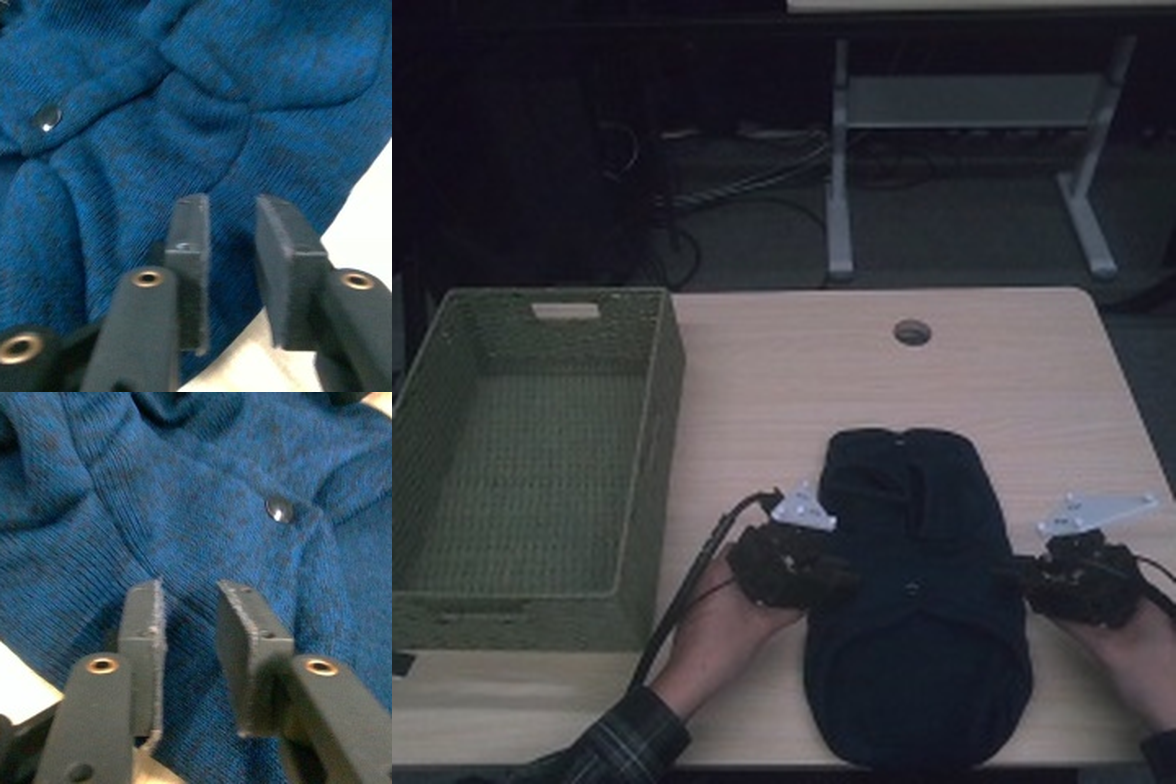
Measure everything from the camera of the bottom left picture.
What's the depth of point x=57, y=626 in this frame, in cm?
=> 10.3 cm.
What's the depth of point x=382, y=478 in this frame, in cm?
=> 15.8 cm.
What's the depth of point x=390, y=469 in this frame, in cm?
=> 15.9 cm.
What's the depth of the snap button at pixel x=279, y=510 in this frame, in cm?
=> 14.0 cm.
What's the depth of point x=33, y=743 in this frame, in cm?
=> 5.9 cm.
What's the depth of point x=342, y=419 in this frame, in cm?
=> 18.3 cm.
